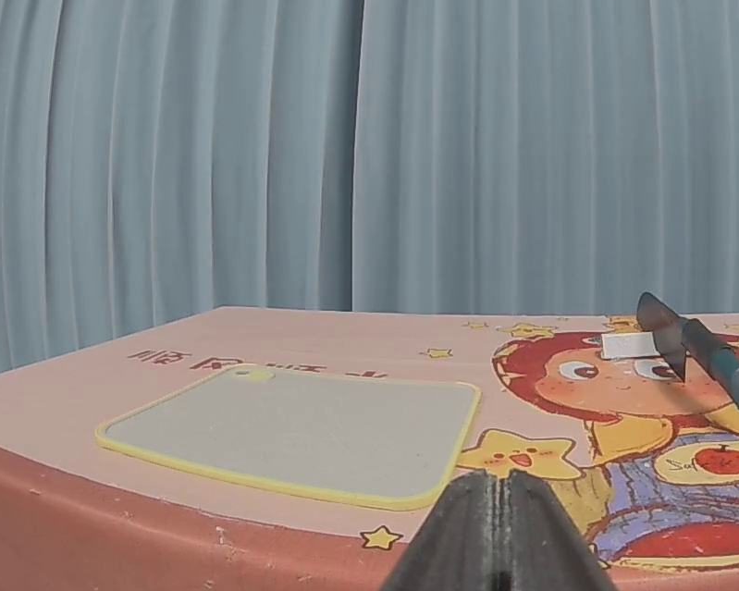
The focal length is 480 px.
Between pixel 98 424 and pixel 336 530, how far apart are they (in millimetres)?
227

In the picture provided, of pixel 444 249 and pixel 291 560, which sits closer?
pixel 291 560

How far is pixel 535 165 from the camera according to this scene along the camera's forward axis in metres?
1.155

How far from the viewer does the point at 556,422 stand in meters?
0.340

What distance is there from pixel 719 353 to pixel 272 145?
4.140ft

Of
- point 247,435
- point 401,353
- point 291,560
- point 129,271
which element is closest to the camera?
point 291,560

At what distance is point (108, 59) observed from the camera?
4.899ft

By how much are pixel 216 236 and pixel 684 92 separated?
4.581 feet

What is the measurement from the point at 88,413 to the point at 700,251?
1.307 metres

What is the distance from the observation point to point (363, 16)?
4.000ft

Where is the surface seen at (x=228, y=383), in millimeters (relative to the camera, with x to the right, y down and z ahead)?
(-132, 83, 456)

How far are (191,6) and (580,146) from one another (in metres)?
1.287

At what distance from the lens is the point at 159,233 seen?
1511mm

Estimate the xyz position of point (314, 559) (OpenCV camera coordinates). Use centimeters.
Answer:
(-2.9, 12.1, 21.5)

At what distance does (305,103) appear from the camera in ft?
4.225

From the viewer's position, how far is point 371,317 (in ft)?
2.533

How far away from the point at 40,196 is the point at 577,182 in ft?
6.052

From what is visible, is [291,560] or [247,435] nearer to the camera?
[291,560]

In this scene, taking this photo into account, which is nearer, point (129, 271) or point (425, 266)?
point (425, 266)

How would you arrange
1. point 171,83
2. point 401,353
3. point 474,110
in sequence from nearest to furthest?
point 401,353 → point 474,110 → point 171,83

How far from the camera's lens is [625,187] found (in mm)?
1093

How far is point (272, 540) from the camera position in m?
0.229

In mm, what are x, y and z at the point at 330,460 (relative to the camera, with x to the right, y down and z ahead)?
(-26, 104, 305)
